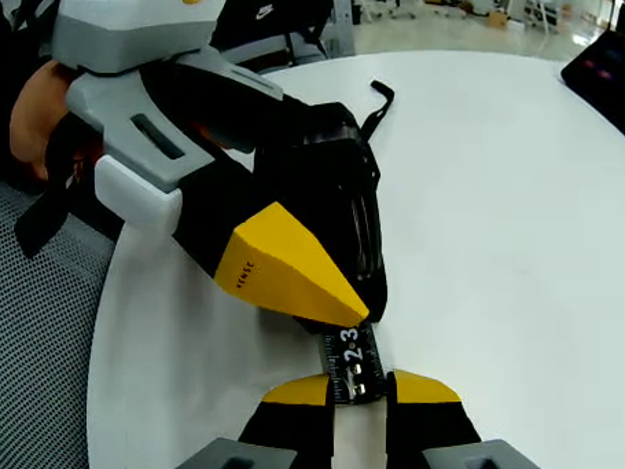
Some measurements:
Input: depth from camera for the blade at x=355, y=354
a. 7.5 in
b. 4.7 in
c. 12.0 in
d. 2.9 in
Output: b. 4.7 in
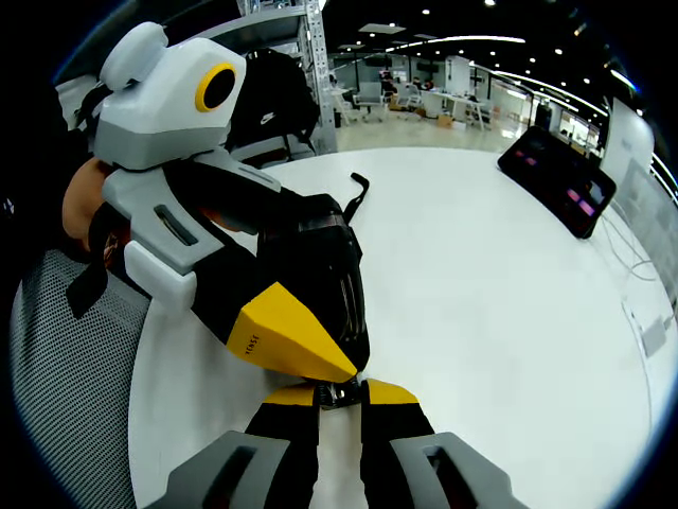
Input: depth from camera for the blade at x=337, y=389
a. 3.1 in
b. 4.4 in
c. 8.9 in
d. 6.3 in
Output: b. 4.4 in
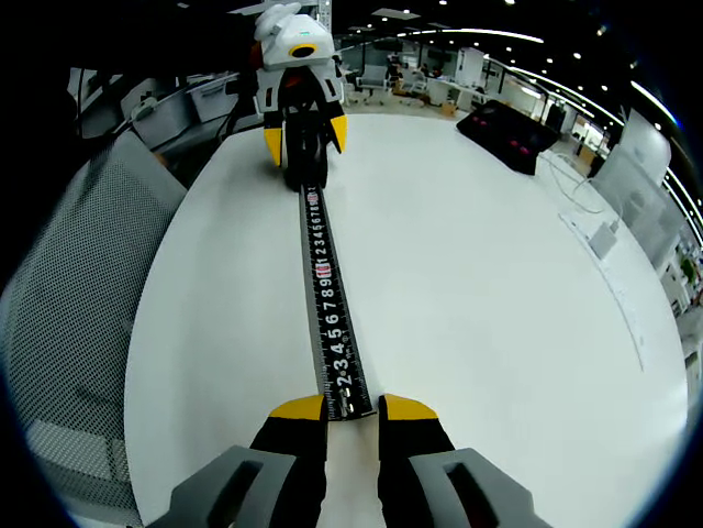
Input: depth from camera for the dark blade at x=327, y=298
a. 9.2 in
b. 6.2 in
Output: b. 6.2 in
